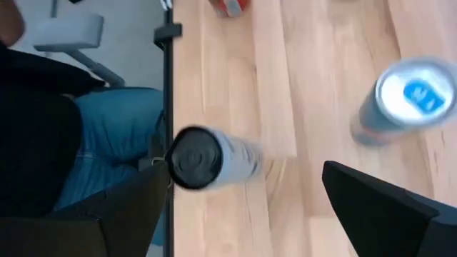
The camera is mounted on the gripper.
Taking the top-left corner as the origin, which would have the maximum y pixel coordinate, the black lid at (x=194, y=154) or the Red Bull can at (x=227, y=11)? The black lid
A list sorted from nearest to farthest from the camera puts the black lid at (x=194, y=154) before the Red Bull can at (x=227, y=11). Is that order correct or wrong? Correct
